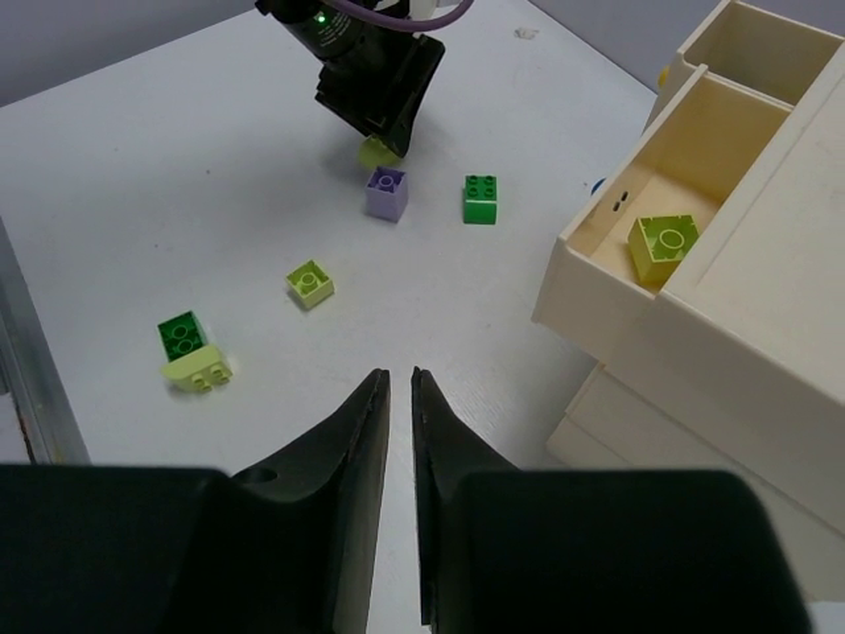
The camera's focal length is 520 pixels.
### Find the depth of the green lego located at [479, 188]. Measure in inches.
roughly 20.6 in

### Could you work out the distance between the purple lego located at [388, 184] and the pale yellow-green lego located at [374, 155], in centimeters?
roughly 7.4 cm

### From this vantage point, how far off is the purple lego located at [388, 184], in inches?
roughly 19.7 in

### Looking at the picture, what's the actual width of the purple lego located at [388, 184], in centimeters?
roughly 4.3 cm

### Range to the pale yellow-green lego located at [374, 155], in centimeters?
roughly 55.5 cm

